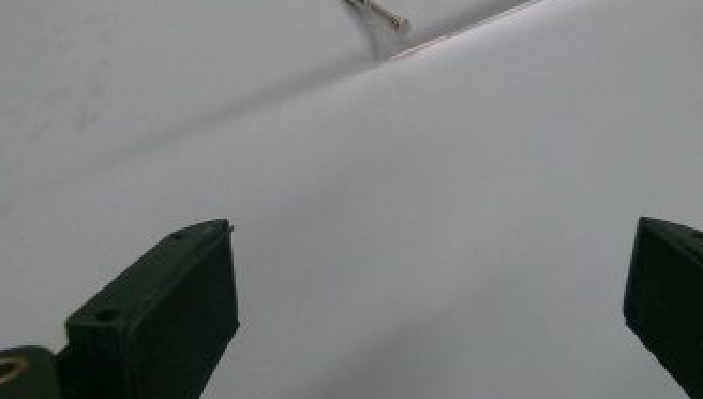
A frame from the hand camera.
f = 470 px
1. Which one is closer to the lens, the small metal peg seen at column 380, row 11 or pixel column 639, row 198, in this image?
pixel column 639, row 198
2. Report the depth value at pixel column 283, row 355.
146 mm
3. How far back from the lens is pixel column 654, row 166?
174 mm
